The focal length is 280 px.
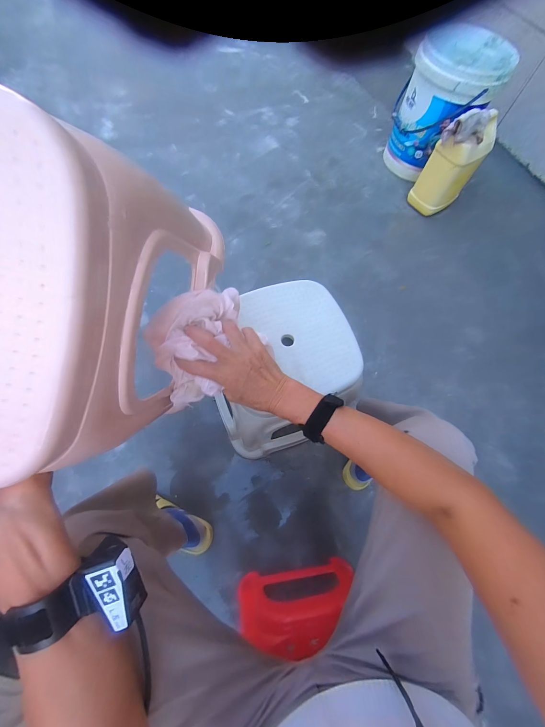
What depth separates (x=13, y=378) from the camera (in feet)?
0.587

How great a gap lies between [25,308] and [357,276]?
0.906 m

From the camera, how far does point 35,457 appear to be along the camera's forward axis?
0.188 meters

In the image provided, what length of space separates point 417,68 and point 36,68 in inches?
60.71

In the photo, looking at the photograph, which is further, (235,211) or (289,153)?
(289,153)

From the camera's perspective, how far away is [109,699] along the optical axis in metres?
0.225

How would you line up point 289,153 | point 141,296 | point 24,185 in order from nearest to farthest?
point 24,185 < point 141,296 < point 289,153

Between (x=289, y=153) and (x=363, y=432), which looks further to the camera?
(x=289, y=153)

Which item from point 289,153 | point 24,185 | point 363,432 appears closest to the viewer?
point 24,185

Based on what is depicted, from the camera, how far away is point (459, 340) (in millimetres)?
893

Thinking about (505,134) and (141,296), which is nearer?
(141,296)

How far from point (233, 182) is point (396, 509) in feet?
3.867

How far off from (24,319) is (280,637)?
0.578m

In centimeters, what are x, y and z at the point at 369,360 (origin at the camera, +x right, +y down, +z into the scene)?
(28.2, -0.8, 82.5)

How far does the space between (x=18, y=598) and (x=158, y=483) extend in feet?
1.693

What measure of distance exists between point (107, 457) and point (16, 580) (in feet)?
1.728

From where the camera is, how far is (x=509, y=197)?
3.395ft

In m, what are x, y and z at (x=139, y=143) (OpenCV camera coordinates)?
(-0.529, -0.872, 1.125)

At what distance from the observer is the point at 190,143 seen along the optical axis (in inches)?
45.66

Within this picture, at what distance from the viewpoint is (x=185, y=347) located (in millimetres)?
330

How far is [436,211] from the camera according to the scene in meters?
1.045

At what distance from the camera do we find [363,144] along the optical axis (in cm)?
121.4

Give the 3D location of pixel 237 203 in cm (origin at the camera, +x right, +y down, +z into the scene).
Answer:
(-12.8, -58.9, 104.6)
